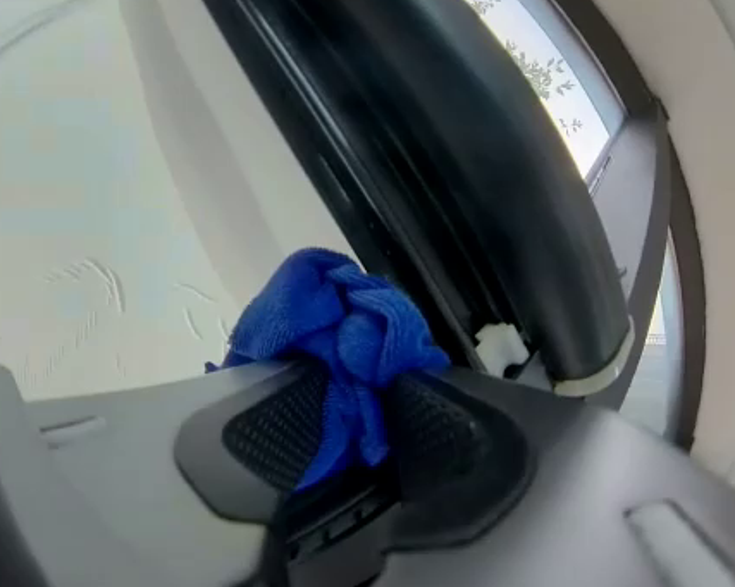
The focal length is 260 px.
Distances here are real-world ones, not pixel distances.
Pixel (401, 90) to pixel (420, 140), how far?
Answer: 1.9cm
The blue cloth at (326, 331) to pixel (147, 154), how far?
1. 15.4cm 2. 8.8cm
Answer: 1
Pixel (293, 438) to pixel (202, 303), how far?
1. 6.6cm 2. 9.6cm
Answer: 2
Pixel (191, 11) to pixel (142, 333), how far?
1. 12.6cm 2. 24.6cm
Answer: 2
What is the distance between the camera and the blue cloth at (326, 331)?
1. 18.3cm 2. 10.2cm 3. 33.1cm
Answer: 2
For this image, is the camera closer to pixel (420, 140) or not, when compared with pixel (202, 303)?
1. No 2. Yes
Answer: 2
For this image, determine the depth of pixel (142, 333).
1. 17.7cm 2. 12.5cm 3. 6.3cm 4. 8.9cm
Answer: 2
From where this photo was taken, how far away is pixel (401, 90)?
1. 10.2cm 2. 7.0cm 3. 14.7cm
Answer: 2
